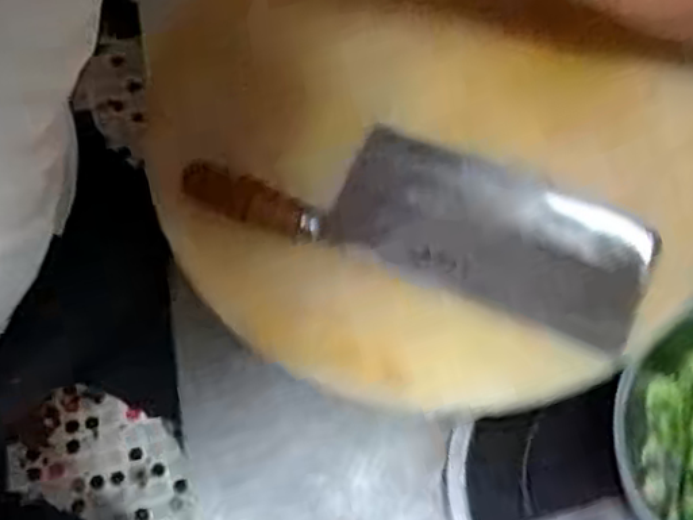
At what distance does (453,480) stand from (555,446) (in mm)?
94

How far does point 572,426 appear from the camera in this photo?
742mm

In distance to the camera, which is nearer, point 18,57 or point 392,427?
point 18,57

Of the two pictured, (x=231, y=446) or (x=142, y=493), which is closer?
(x=231, y=446)

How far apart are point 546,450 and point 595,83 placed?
0.303 meters

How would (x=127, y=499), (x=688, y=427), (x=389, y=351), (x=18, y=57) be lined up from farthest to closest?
(x=127, y=499) > (x=688, y=427) > (x=389, y=351) > (x=18, y=57)

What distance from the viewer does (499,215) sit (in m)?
0.667

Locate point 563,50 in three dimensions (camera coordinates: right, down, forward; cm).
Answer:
(17.2, -16.5, 71.0)

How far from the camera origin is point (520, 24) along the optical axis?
74.1cm

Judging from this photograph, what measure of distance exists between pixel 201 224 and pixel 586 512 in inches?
14.95

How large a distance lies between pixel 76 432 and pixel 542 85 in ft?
3.768

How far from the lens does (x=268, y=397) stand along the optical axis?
739mm

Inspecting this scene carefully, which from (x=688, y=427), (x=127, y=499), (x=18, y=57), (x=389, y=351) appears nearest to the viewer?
(x=18, y=57)

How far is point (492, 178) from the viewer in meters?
0.677

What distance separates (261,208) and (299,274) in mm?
56

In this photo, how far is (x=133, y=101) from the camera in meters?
0.824

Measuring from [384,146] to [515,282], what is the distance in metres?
0.146

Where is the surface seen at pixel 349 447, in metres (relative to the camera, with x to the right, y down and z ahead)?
(0.002, 0.155, 0.735)

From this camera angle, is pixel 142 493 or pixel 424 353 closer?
pixel 424 353

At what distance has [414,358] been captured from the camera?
0.611 m

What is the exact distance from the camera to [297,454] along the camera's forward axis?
72.8 cm

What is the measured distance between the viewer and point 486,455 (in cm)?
76.9

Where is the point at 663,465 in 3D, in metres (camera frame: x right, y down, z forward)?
(0.260, 0.168, 0.717)
